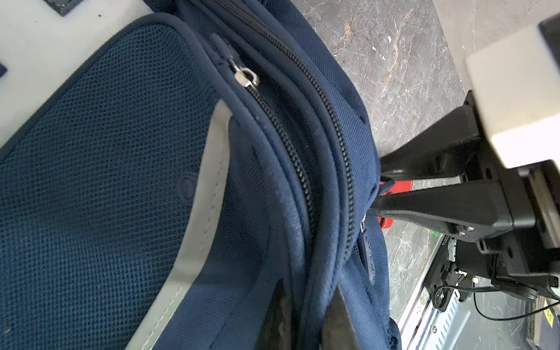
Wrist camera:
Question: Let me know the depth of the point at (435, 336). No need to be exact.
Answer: 440 millimeters, roughly.

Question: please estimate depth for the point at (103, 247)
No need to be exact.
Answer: The point at (103, 247) sits about 126 millimeters away.

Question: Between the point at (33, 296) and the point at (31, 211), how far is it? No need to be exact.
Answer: approx 32 millimeters

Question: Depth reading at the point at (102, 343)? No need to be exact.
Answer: Estimated at 125 millimeters.

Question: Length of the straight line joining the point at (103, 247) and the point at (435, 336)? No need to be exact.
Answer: Around 512 millimeters, point to point.

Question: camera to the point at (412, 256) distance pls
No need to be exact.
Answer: I'd estimate 411 millimeters.

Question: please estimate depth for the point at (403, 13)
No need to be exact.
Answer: Roughly 412 millimeters.

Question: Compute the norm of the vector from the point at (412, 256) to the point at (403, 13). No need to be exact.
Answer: Estimated: 378 millimeters.

